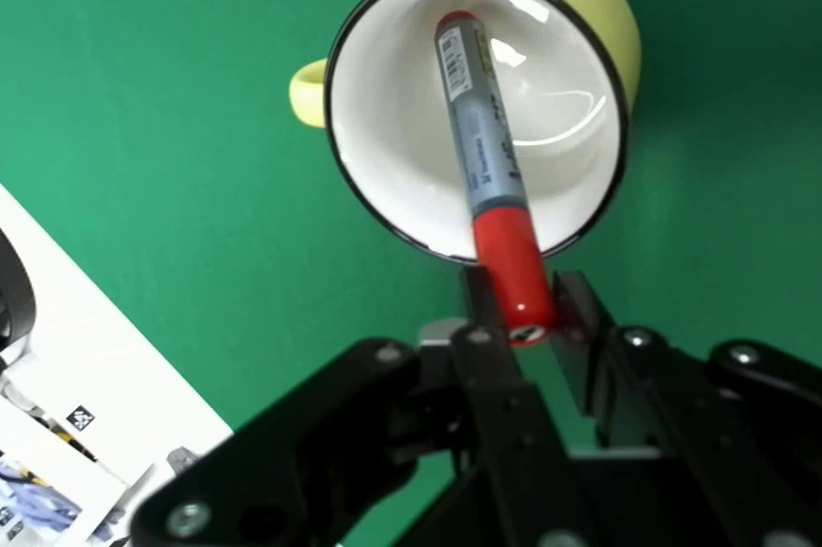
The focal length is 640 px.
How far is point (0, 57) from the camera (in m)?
0.389
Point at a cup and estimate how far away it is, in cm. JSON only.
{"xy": [548, 5], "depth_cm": 16.5}
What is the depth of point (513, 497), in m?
0.077
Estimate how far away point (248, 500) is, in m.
0.085
